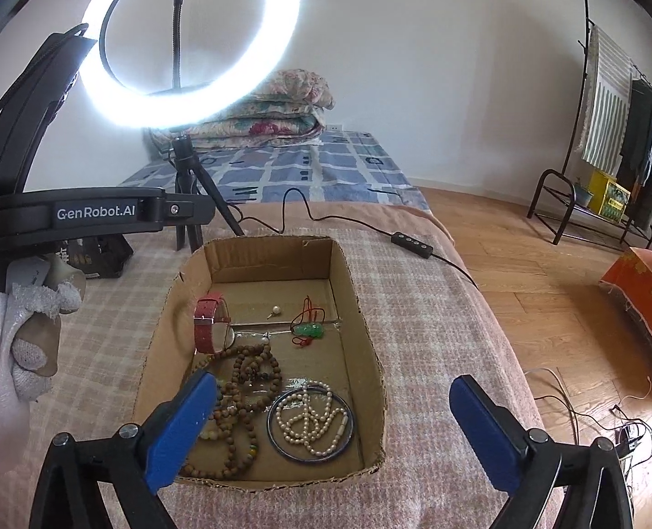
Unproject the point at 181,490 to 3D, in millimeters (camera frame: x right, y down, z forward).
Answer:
(-118, 176, 147)

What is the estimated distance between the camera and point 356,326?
0.778 ft

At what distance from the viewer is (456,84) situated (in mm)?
1259

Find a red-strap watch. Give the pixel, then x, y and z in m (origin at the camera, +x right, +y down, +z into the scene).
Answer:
(209,323), at (-0.101, 0.049, 0.226)

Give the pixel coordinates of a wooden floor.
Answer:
[534, 283]

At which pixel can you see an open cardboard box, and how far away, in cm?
(365, 339), 21.5 cm

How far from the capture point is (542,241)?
1234mm

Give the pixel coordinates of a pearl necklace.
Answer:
(312, 423)

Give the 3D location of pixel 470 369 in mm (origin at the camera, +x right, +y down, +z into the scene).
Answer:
(151, 107, 251)

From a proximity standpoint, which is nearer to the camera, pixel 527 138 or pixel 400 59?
pixel 400 59

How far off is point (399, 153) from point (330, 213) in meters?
1.250

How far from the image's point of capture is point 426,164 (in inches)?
62.34

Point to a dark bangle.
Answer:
(349, 435)

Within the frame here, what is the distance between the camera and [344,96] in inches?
53.27

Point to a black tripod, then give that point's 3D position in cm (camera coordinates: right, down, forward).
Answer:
(186, 169), at (-17.3, -12.2, 30.6)

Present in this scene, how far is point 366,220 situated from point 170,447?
0.476 m

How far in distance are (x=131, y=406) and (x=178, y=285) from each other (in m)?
0.135

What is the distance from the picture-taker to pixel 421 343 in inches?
10.97

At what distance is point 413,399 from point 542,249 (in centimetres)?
143.9

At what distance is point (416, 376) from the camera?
247 millimetres

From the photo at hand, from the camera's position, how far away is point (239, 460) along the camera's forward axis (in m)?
0.171

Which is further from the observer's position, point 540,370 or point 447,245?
point 540,370

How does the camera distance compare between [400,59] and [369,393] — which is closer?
[369,393]
